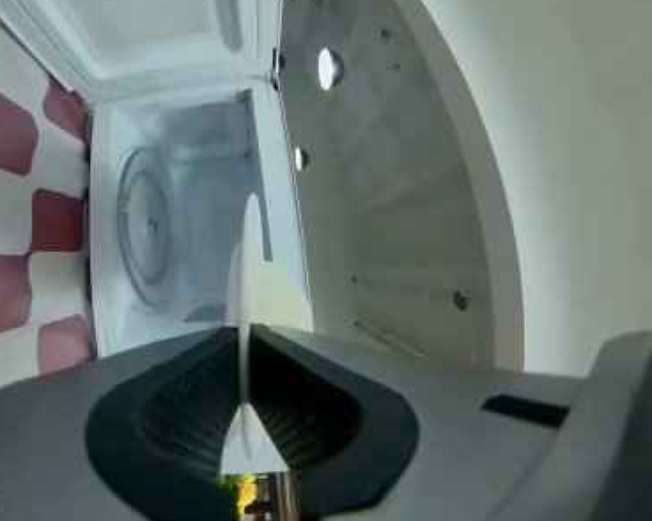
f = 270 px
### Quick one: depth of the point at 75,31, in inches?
Its depth is about 4.2 in.

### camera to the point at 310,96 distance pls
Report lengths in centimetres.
The depth is 563.4 cm.

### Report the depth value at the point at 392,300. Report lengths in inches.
I'd estimate 197.0 in.

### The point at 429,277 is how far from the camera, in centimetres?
About 398.1 cm from the camera.

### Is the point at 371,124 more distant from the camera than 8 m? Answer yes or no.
No

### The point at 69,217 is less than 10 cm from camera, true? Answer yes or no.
No

